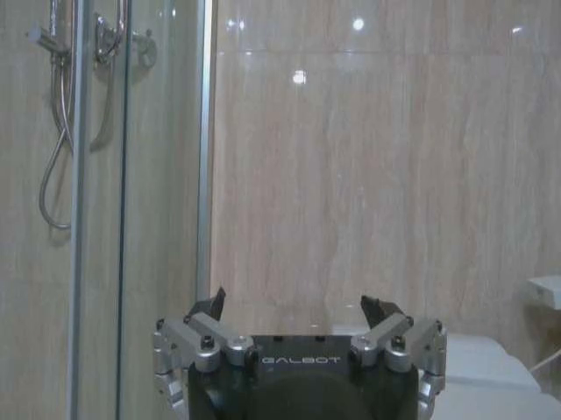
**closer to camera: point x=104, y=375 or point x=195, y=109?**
point x=104, y=375

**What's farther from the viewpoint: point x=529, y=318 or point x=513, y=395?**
point x=529, y=318

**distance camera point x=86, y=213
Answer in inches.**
16.3

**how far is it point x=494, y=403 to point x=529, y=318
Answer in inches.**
18.9

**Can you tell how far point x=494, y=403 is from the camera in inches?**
18.6

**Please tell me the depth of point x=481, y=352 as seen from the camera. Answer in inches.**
23.2

